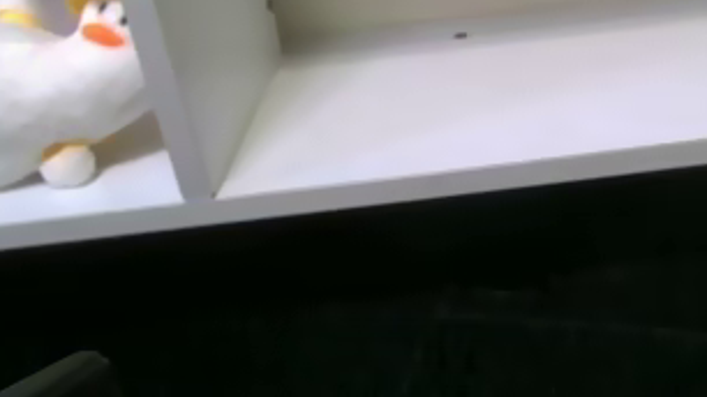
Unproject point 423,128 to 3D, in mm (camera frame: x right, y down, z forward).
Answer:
(33, -32, 345)

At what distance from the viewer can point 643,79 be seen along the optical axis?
35.1 centimetres

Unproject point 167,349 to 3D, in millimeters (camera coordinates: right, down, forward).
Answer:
(-89, 74, 400)

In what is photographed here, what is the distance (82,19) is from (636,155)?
24.8 cm

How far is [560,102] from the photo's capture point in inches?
13.55

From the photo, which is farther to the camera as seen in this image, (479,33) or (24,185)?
(479,33)

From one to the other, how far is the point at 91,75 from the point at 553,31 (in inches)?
9.70

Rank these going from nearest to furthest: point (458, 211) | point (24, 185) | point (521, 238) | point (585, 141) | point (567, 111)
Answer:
point (585, 141) → point (567, 111) → point (24, 185) → point (521, 238) → point (458, 211)

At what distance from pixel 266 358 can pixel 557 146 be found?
0.566 feet

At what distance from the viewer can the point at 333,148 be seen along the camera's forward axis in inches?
13.57

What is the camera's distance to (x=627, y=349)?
0.325m

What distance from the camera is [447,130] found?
341 mm

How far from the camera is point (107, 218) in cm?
33.4

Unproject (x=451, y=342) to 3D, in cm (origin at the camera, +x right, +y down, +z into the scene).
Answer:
(4.7, 6.7, 35.6)

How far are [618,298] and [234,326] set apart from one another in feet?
0.631

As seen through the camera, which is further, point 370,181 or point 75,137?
point 75,137

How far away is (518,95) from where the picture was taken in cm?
36.0

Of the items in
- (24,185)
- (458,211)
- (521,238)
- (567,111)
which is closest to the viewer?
(567,111)

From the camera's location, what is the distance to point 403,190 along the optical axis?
312 millimetres

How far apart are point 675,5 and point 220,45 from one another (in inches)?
10.51

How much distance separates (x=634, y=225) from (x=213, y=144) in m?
0.225

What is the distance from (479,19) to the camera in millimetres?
466
